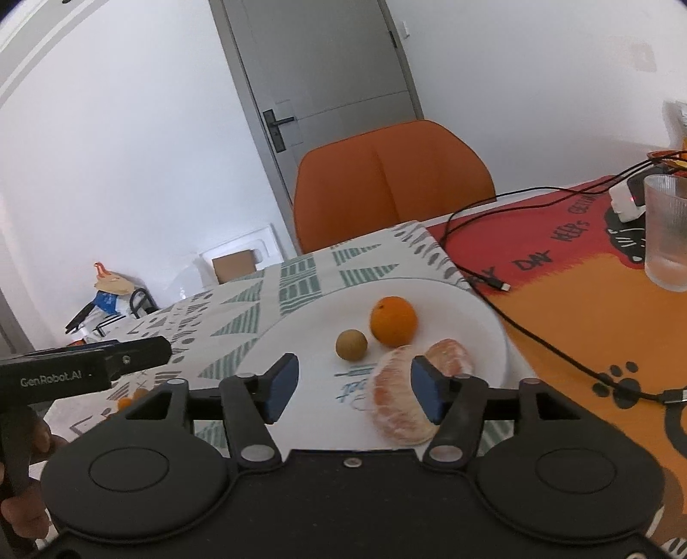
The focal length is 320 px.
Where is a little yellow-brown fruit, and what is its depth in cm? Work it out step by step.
Position in the image: (351, 342)
Edge pixels: (335, 345), (367, 345)
Apparent span = 367 - 335 = 32 px
Real span ≈ 2.6 cm
Distance from the camera = focal length · real span / apparent span = 320 · 2.6 / 32 = 26.0 cm
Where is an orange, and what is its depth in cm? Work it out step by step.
Position in the image: (392, 319)
Edge pixels: (383, 343), (404, 299)
Apparent span = √((404 - 383)² + (343 - 299)²) = 49 px
Real span ≈ 4.0 cm
Distance from the camera = focal length · real span / apparent span = 320 · 4.0 / 49 = 26.1 cm
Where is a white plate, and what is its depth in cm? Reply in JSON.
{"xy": [325, 414], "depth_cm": 22.5}
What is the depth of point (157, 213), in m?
1.57
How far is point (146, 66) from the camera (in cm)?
118.5
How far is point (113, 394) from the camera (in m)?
0.32
